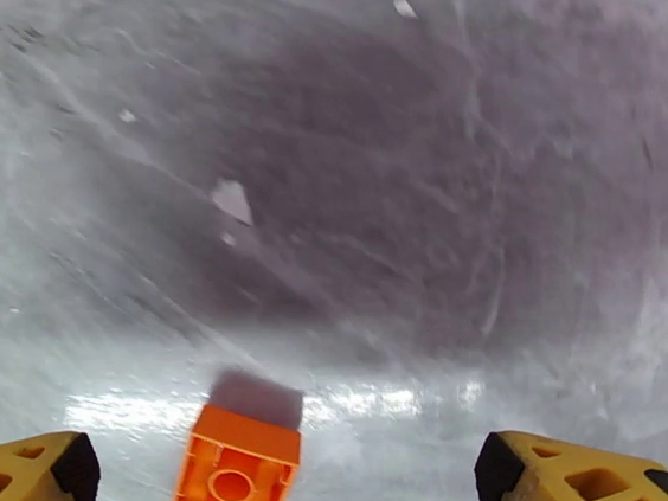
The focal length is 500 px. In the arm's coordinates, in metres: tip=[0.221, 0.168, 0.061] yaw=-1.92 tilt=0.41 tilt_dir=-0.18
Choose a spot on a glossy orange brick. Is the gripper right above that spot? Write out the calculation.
Glossy orange brick: at (232, 489)
Spot straight below the gripper: (304, 368)
Offset right in the image ~ -0.019 m
Offset up in the image ~ -0.032 m
Image right, in the arm's axes = (cos(yaw), sin(yaw)) = (cos(-1.92), sin(-1.92)) = (-0.342, -0.940)
Image up, in the arm's axes = (-sin(yaw), cos(yaw)) = (0.940, -0.342)
Move = offset right * image right + offset up * image up = -0.019 * (-0.342, -0.940) + (-0.032) * (0.940, -0.342) = (-0.024, 0.029) m
Goal = tip + move = (0.221, 0.168) + (-0.024, 0.029) = (0.197, 0.197) m
Distance to move = sqrt((-0.024)**2 + 0.029**2) = 0.038 m
Lined up (within 0.02 m)? 0.038 >= 0.02, so no
